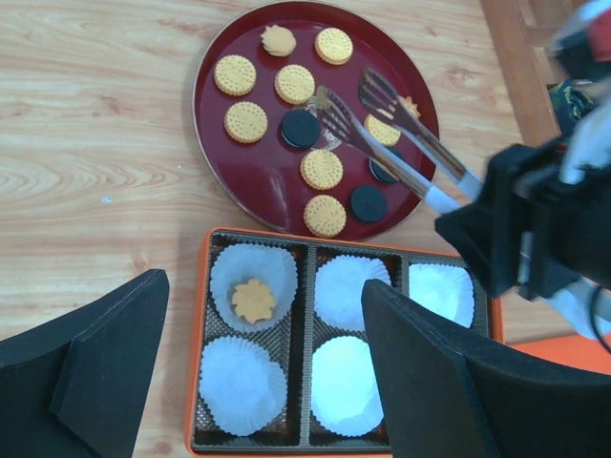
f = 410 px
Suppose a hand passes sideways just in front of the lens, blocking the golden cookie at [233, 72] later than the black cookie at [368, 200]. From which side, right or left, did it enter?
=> Right.
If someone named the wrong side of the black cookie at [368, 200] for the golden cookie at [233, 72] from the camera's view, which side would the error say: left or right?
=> Right.
